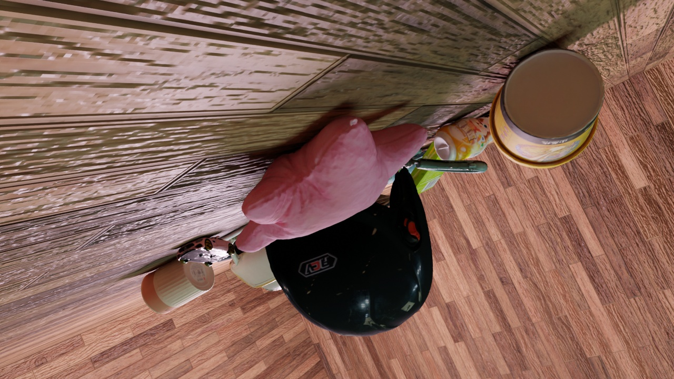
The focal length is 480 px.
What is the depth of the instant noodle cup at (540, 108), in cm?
52.6
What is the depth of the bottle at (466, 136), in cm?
75.2
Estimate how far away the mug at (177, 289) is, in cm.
89.9
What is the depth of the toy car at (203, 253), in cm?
78.1
